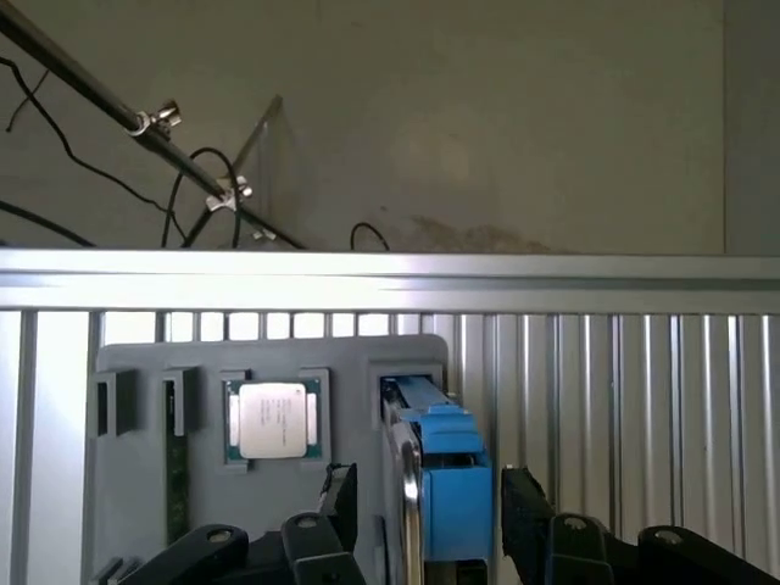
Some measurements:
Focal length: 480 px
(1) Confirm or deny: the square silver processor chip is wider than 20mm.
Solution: yes
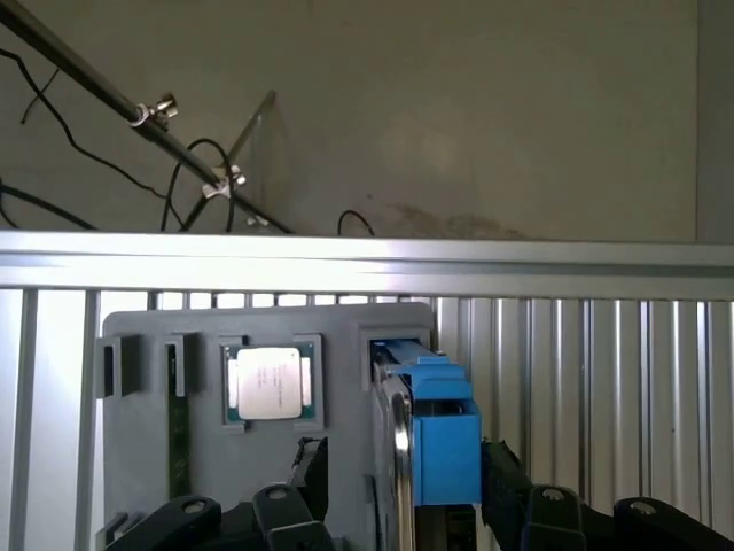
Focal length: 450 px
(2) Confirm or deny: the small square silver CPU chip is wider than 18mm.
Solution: yes
